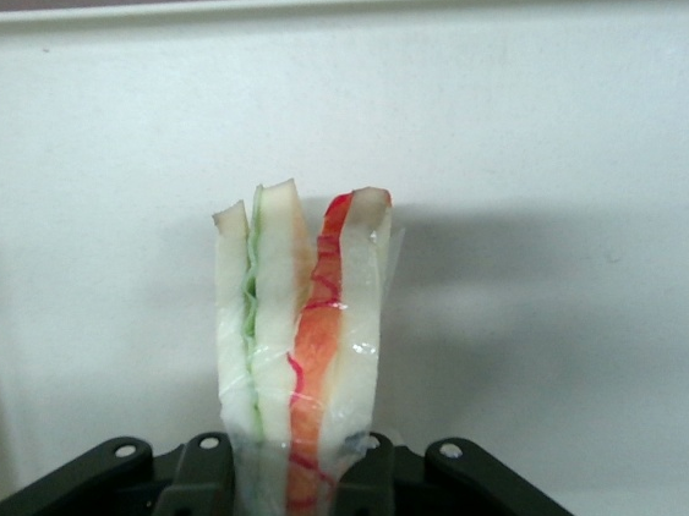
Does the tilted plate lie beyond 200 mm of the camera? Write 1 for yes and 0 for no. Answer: Not in this picture
What's the distance from my viewpoint to the spot at (666, 305)? (Unit: mm) Just the number. Answer: 210
For this image, determine the depth of the spot at (249, 98). (Unit: mm) Just the number. Answer: 188
